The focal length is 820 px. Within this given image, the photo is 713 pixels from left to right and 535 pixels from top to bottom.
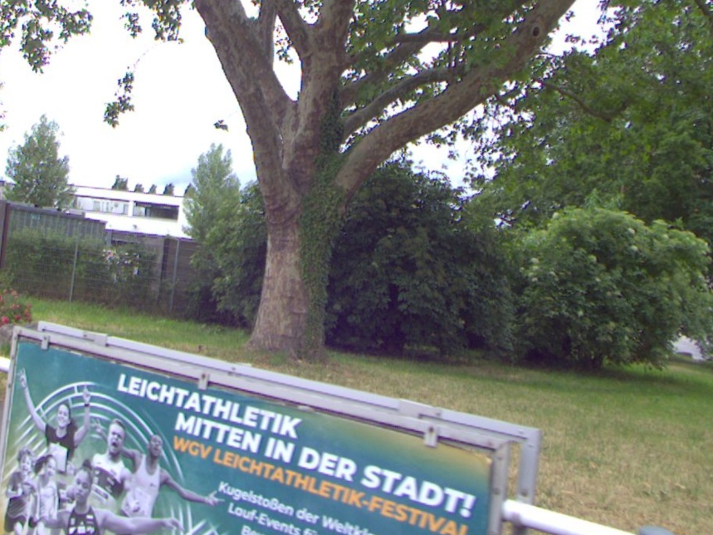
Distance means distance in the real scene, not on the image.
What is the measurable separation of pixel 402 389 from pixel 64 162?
5277 cm

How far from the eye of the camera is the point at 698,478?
7903 millimetres

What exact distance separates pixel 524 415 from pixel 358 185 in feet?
11.4

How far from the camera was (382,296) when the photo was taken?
1683cm

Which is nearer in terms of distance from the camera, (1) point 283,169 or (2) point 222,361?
(2) point 222,361

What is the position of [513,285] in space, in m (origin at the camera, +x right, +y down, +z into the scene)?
(3.81, 0.43, 21.47)

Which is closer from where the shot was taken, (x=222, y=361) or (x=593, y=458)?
(x=593, y=458)

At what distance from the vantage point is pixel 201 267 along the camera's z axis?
19.9 metres

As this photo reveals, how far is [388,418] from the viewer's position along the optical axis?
8.27 metres

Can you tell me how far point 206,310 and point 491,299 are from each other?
7.23 metres

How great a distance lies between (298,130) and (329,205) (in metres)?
1.10

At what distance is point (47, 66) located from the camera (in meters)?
17.1

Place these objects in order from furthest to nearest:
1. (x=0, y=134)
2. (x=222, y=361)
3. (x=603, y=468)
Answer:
(x=0, y=134)
(x=222, y=361)
(x=603, y=468)

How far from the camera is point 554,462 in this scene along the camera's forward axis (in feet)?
24.3

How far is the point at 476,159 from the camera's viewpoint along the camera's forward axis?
20.4 metres

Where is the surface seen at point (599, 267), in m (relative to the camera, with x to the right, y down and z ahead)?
(5.57, -0.01, 20.50)

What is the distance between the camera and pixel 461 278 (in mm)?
17439

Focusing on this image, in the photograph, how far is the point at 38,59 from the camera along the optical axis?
17.1 metres

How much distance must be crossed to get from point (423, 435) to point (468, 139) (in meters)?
13.6

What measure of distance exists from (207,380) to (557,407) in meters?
5.87

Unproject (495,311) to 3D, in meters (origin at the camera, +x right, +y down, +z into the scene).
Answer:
(2.79, 0.87, 17.59)

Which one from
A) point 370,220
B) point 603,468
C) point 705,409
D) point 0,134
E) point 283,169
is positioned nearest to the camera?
point 603,468

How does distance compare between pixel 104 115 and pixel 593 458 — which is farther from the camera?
pixel 104 115
